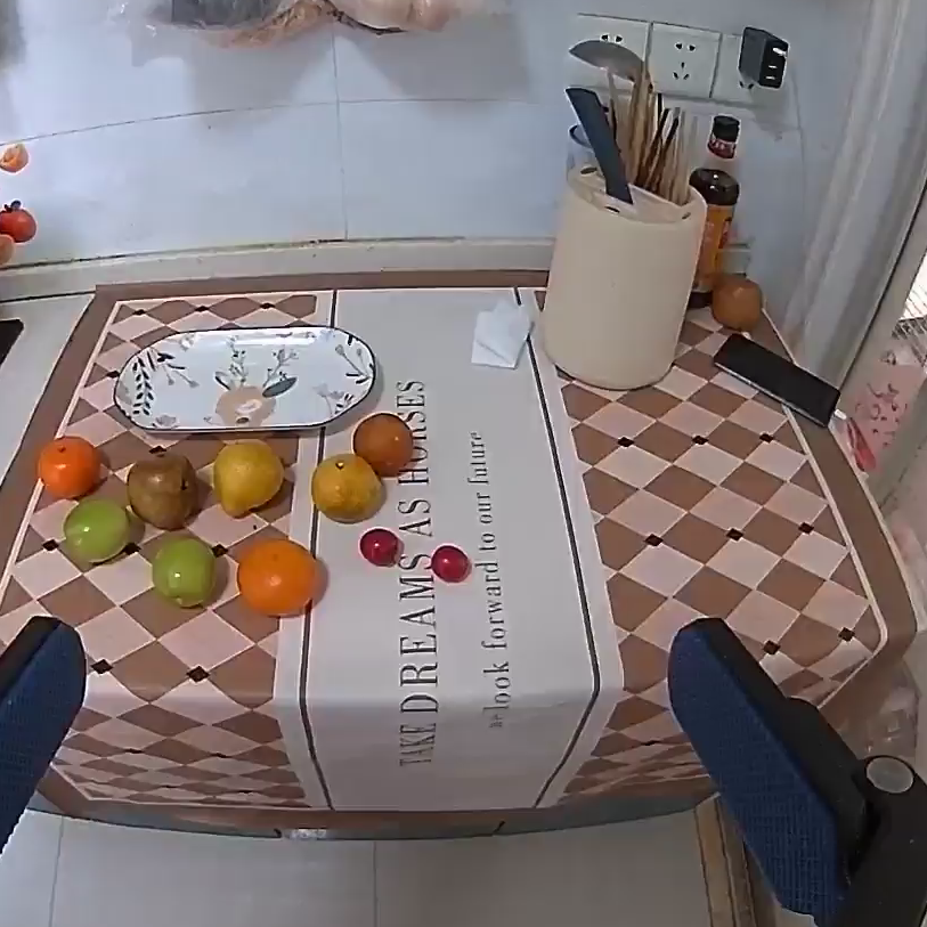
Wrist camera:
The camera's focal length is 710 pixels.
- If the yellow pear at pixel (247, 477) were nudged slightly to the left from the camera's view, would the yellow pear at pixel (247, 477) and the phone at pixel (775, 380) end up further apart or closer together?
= further apart
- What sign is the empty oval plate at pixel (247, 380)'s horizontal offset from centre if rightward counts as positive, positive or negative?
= negative
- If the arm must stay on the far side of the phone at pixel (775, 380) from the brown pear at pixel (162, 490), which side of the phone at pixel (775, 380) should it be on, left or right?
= right
